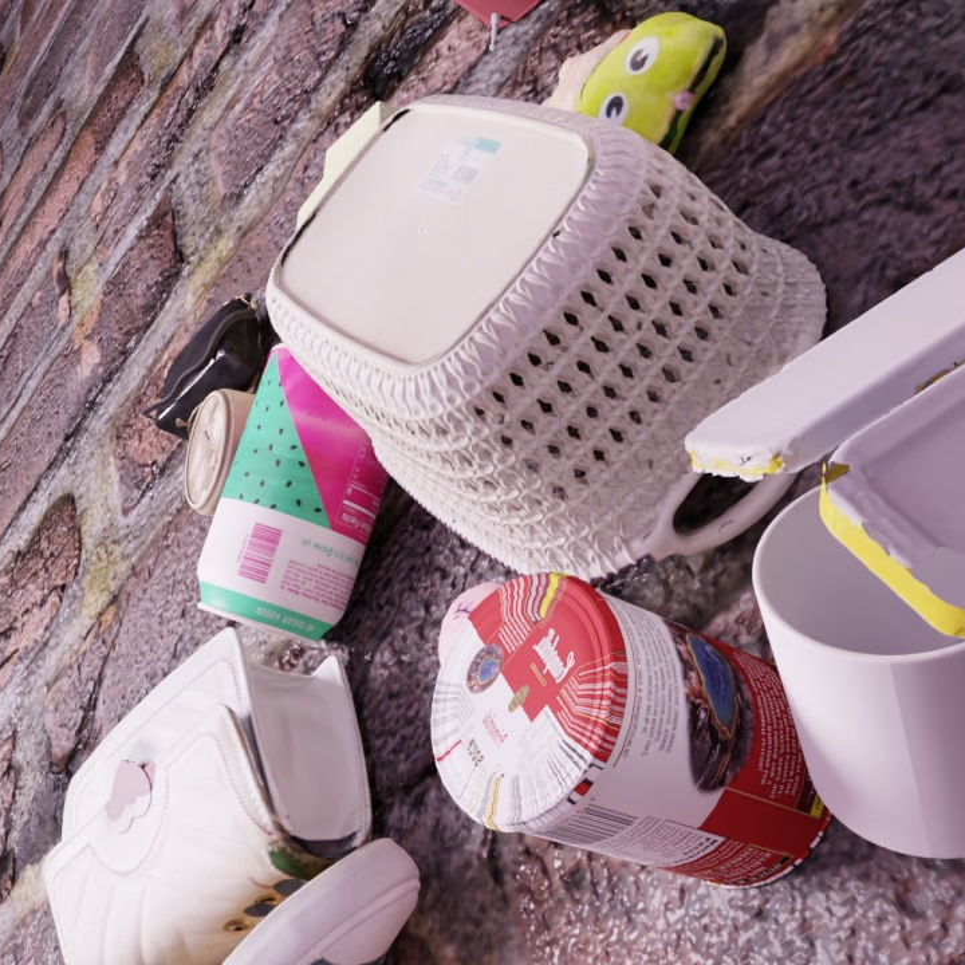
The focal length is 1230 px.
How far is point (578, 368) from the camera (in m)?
0.48
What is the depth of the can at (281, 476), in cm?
70.8
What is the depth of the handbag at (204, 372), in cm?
92.9
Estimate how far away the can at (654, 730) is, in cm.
43.3
